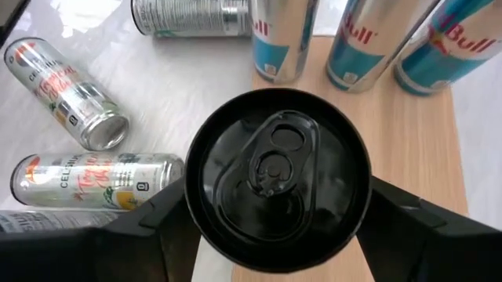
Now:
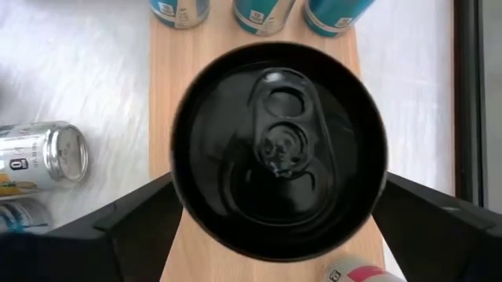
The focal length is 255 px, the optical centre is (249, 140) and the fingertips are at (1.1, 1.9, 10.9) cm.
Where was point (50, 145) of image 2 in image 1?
[166, 173]
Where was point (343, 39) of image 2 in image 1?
[437, 99]
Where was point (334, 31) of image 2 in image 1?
[428, 92]
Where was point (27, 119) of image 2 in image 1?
[146, 148]
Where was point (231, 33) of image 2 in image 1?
[323, 89]
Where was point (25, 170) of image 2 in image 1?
[146, 191]
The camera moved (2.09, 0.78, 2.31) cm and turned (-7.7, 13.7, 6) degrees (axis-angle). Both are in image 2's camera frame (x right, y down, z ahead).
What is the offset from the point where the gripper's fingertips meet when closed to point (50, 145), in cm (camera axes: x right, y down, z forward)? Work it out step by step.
Same point in image 1: (166, 173)
Lens distortion: small
Corrected for the turn = (166, 173) rotated by (7.7, -13.7, -6) degrees = (96, 153)
Parallax in x = 96 − 50 = 46 px
Pixels from centre = 96 − 249 = -153 px
Depth = (focal length × move right − pixels from centre × move ahead) / parallax = (255 × 2.09 − (-153) × 2.31) / 46 = (532.95 − (-353.43)) / 46 = 886.38 / 46 = 19.3 cm
Right of the camera ≈ -15.2 cm
Down from the camera ≈ 0.3 cm
Offset = (right, down, depth) − fingertips = (-15.2, 0.3, 19.3) − (1.1, 1.9, 10.9) = (-16.3, -1.6, 8.4) cm
Would closing now pinch that exact spot? no
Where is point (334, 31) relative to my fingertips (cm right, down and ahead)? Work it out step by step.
Same point in image 1: (428, 92)
Lens distortion: small
Corrected for the turn = (428, 92) rotated by (7.7, -13.7, -6) degrees = (347, 49)
Parallax in y = 49 − 31 = 18 px
Pixels from centre = 49 − 140 = -91 px
Depth = (focal length × move down − pixels from centre × move ahead) / parallax = (255 × 0.78 − (-91) × 2.31) / 18 = (198.9 − (-210.21)) / 18 = 409.11 / 18 = 22.7 cm
Right of the camera = (x − centre x) × depth / focal length = (334 − 249) × 22.7 / 255 = 7.6 cm
Down from the camera = (y − centre y) × depth / focal length = (31 − 140) × 22.7 / 255 = -9.7 cm
Offset = (right, down, depth) − fingertips = (7.6, -9.7, 22.7) − (1.1, 1.9, 10.9) = (6.5, -11.6, 11.8) cm
Would closing now pinch that exact spot? no
